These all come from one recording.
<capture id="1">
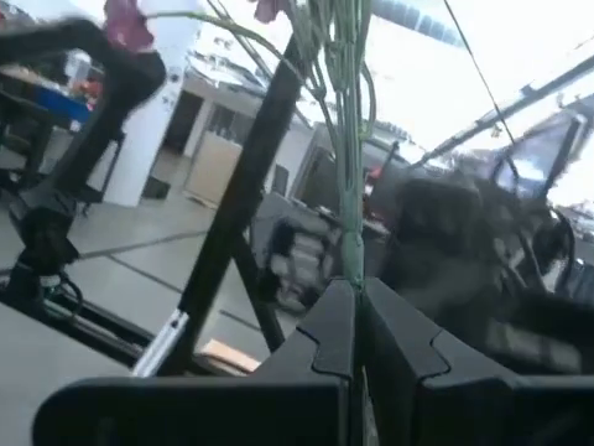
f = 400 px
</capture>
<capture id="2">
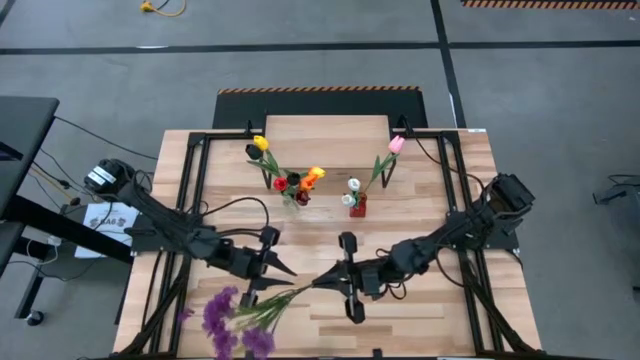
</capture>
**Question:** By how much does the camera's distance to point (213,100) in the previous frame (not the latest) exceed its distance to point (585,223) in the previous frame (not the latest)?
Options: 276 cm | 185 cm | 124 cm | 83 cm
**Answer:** 124 cm

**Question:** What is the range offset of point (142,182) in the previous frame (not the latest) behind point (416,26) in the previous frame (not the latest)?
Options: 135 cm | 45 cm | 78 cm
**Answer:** 78 cm

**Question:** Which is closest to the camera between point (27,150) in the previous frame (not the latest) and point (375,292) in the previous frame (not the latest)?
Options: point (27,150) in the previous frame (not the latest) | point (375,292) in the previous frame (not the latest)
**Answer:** point (375,292) in the previous frame (not the latest)

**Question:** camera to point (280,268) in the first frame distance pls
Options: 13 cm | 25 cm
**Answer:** 25 cm

